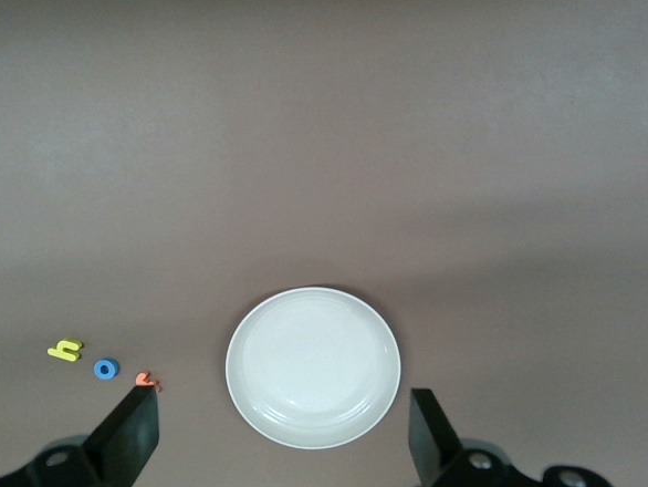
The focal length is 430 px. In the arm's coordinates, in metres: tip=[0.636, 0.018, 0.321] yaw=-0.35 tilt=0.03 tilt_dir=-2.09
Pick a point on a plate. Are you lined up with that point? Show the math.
Plate: at (314, 366)
Going straight down, the gripper lands at: (304, 251)
Gap right in the image ≈ 0.008 m
Gap up in the image ≈ -0.139 m
Image right, in the arm's axes = (cos(yaw), sin(yaw)) = (cos(-0.35), sin(-0.35)) = (0.939, -0.343)
Image up, in the arm's axes = (-sin(yaw), cos(yaw)) = (0.343, 0.939)
Move = gap right × image right + gap up × image up = 0.008 × (0.939, -0.343) + (-0.139) × (0.343, 0.939) = (-0.040, -0.133) m
New position = tip + move = (0.636, 0.018) + (-0.040, -0.133) = (0.596, -0.115) m
Distance to move = √((-0.040)² + (-0.133)²) = 0.139 m
Lined up (within 0.02 m)? 0.139 ≥ 0.02, so no
